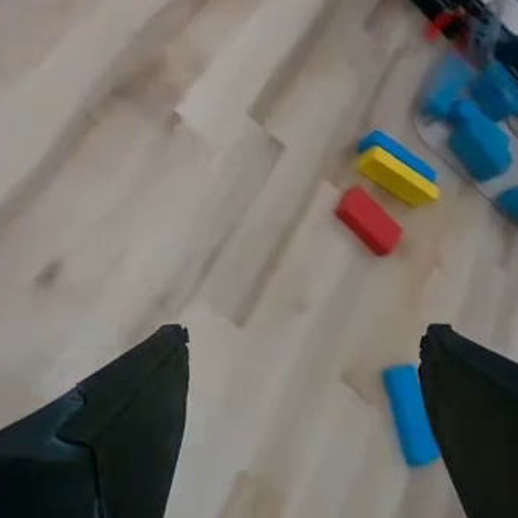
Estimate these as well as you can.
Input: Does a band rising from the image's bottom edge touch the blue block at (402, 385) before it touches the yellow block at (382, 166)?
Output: Yes.
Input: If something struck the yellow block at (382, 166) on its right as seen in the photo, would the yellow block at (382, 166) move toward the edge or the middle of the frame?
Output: The middle.
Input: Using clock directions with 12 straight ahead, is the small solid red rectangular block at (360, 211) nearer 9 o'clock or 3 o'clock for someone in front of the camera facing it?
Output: 9 o'clock.
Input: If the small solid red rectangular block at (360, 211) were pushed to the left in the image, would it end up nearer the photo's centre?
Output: Yes.
